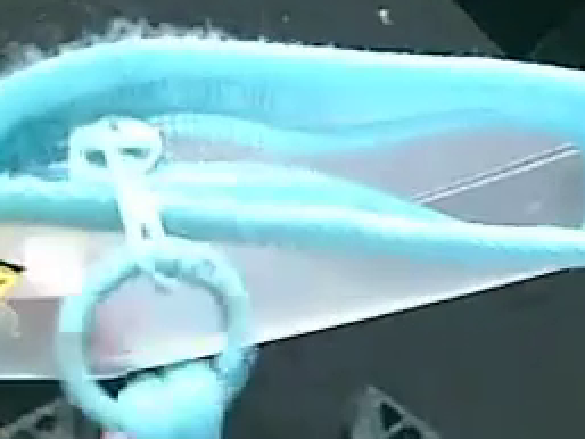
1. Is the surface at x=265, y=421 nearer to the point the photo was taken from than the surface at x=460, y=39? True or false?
True
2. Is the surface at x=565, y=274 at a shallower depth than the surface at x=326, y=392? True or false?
False
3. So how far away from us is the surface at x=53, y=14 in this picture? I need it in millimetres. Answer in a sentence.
From the lens, the surface at x=53, y=14 is about 396 millimetres away.
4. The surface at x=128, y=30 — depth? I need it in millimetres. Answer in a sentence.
Seen from the camera, the surface at x=128, y=30 lies at a depth of 408 millimetres.
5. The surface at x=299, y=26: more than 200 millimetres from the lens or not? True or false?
True
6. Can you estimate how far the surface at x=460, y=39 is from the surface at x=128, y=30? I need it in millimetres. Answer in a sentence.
Measured in 3D, the distance from the surface at x=128, y=30 to the surface at x=460, y=39 is 165 millimetres.
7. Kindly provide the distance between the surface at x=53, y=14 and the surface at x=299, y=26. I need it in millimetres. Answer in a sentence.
The distance of the surface at x=53, y=14 from the surface at x=299, y=26 is about 110 millimetres.
